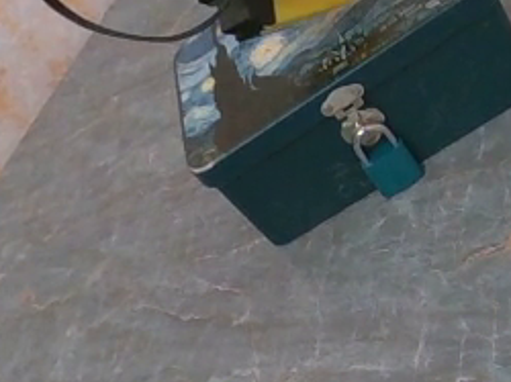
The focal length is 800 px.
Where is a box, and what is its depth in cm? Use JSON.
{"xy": [434, 52], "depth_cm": 37.6}
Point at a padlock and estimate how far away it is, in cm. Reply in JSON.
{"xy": [389, 160], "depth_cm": 40.9}
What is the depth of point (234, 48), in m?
0.451
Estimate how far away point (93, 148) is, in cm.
66.3
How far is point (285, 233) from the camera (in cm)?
44.8
